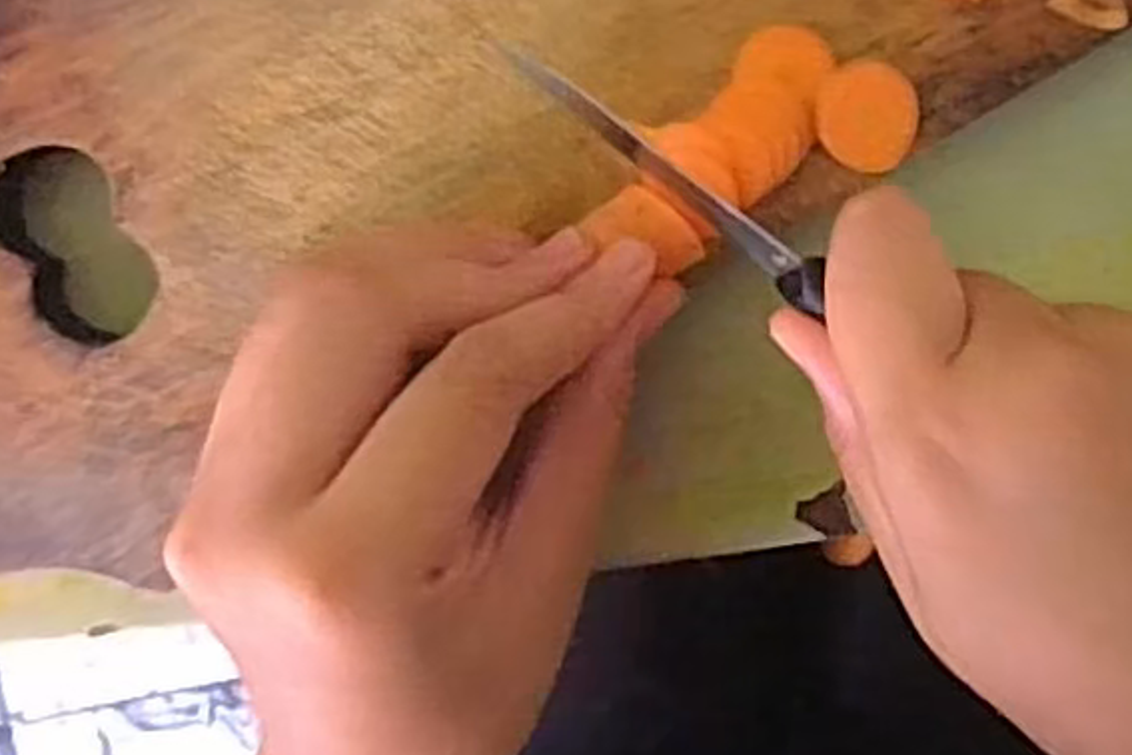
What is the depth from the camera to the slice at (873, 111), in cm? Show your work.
Edges: (867, 58), (867, 177)
Physical size parallel to the image plane ≈ 2.4 cm
Apparent size = 177 - 58 = 119 px
Focal length ≈ 1270 px
Depth = focal length × physical size / apparent size = 1270 × 2.4 / 119 = 25.6 cm
